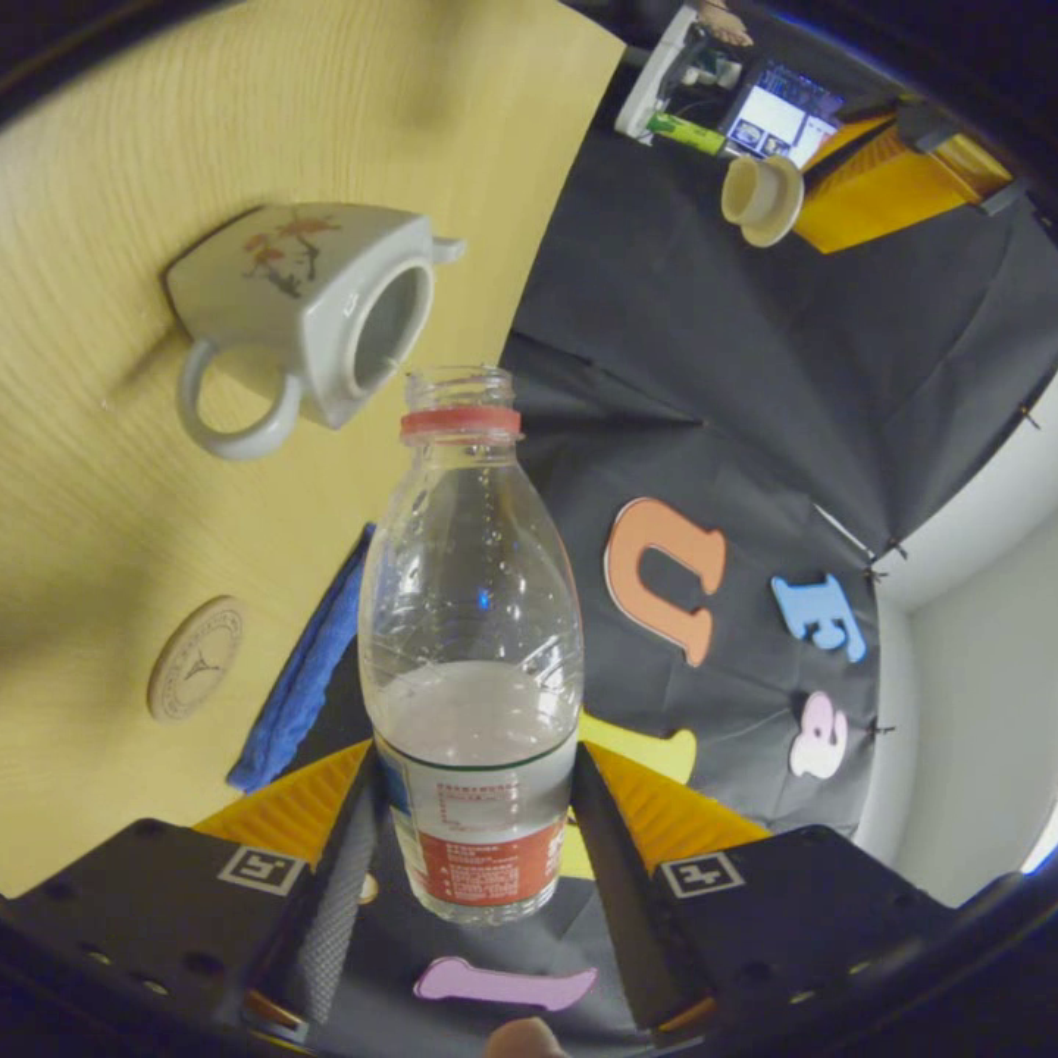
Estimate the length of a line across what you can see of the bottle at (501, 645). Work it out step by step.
True size ~ 5.3 cm
Edges: (359, 645), (581, 645)
Apparent size = 581 - 359 = 222 px
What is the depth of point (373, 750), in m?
0.125
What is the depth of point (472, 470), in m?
0.107
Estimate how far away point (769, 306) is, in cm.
86.1
